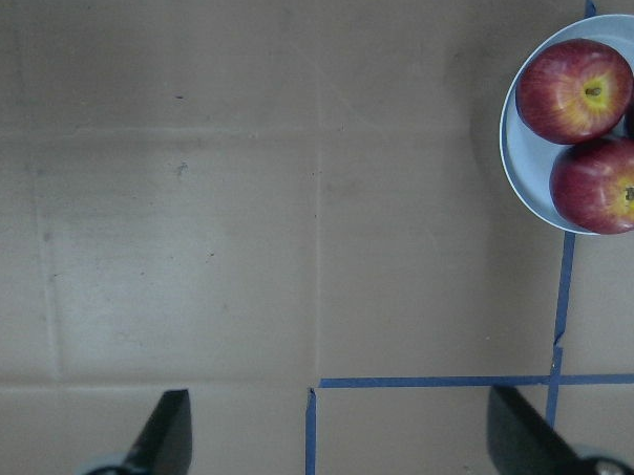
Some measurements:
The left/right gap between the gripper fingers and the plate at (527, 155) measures 0.187m right.
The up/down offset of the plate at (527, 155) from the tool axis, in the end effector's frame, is 0.087m up.
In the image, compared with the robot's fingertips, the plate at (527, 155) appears higher.
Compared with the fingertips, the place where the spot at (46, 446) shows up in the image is lower.
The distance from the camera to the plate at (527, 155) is 0.429m.
